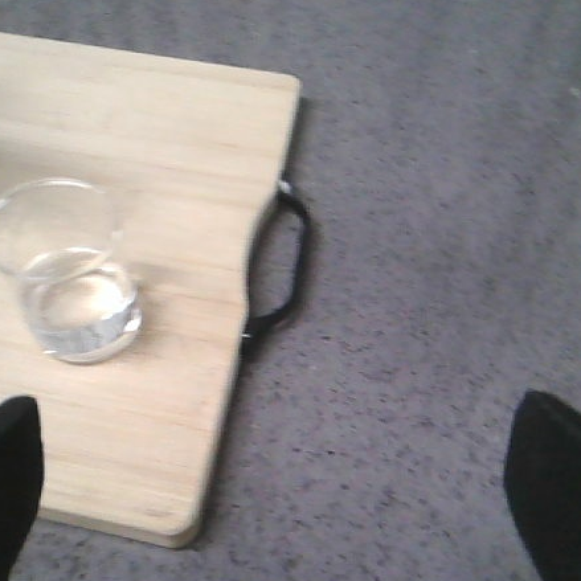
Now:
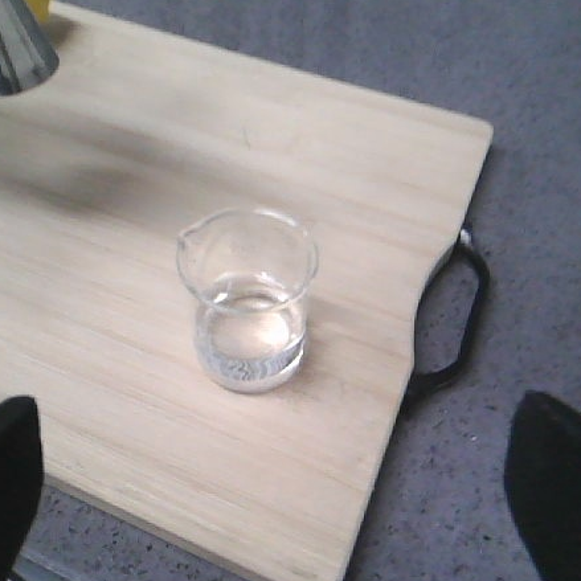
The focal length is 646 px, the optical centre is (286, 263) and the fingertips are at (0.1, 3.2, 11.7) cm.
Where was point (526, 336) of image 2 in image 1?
[350, 269]
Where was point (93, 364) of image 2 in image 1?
out of view
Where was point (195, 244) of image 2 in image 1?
out of view
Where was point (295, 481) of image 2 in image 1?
[144, 433]
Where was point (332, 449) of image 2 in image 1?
[177, 399]
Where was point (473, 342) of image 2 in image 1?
[304, 281]
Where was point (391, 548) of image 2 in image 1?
[246, 479]
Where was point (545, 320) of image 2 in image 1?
[366, 252]
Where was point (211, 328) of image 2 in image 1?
[41, 308]
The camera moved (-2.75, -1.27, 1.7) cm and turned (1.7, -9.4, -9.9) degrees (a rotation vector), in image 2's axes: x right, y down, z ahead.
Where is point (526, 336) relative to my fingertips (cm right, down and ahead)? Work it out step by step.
In image 1: (350, 269)
Lens distortion: small
Corrected for the turn = (350, 269) rotated by (-1.7, 9.4, 9.9) degrees = (456, 309)
Parallax in x = 456 − 526 = -70 px
Pixels from centre = 456 − 286 = 170 px
Depth = (focal length × move right − pixels from centre × move ahead) / parallax = (646 × (-2.75) − 170 × 1.7) / (-70) = (-1776.5 − 289) / (-70) = -2065.5 / (-70) = 29.5 cm
Right of the camera = (x − centre x) × depth / focal length = (526 − 286) × 29.5 / 646 = 11.0 cm
Down from the camera = (y − centre y) × depth / focal length = (336 − 263) × 29.5 / 646 = 3.3 cm
From the fingertips = (right, down, depth) − fingertips = (11.0, 3.3, 29.5) − (0.1, 3.2, 11.7) = (10.9, 0.1, 17.8) cm
Would closing now pinch that exact spot? no
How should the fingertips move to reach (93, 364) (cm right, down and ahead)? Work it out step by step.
In image 1: out of view, so can't triangulate
Estimated depth ≈ 26.3 cm
Right of the camera = (x − centre x) × depth / focal length = (93 − 286) × 26.3 / 646 = -7.9 cm
Down from the camera = (y − centre y) × depth / focal length = (364 − 263) × 26.3 / 646 = 4.1 cm
From the fingertips = (right, down, depth) − fingertips = (-7.9, 4.1, 26.3) − (0.1, 3.2, 11.7) = (-8.0, 0.9, 14.6) cm
Would closing now pinch that exact spot? no
